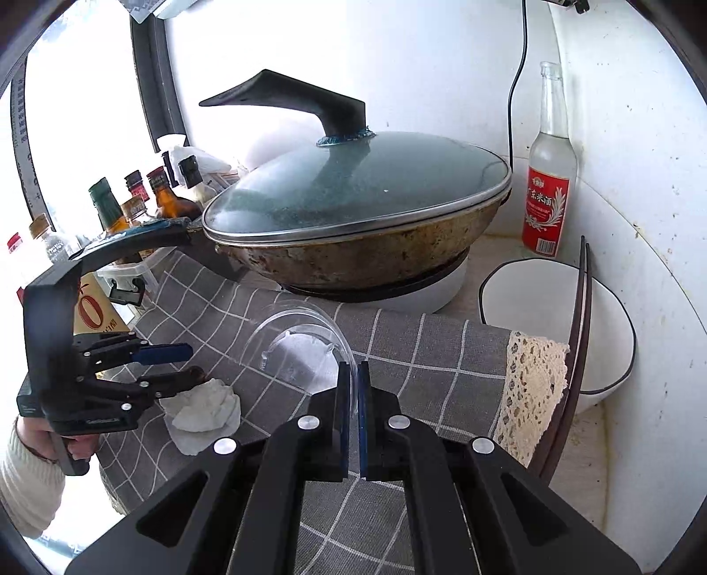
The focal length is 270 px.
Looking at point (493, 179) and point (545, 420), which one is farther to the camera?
point (493, 179)

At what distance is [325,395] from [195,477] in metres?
0.056

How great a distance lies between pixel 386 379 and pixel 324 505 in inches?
3.61

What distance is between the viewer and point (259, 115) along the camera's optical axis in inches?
15.54

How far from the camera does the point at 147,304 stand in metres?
0.281

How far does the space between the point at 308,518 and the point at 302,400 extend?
0.087 metres

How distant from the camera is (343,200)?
0.155 m

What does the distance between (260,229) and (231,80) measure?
1.487 ft

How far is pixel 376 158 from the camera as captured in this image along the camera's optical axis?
0.619 ft

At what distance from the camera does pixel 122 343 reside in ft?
0.590

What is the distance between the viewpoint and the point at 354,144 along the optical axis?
0.701 ft

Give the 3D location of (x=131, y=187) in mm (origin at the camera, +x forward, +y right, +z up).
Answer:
(284, -337, 167)

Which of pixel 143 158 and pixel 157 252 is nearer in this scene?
pixel 157 252

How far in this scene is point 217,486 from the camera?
0.047m

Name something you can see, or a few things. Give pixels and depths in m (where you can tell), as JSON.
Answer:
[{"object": "white bowl", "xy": [610, 336]}, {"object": "lidded wok", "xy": [354, 221], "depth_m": 0.139}, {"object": "clear plastic cup", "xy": [301, 350]}, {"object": "glass bottle", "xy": [546, 195]}]

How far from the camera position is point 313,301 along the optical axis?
223 mm

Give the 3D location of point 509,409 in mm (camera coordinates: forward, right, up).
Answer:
(125, 88, -63)

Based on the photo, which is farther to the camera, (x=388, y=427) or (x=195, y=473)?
(x=388, y=427)
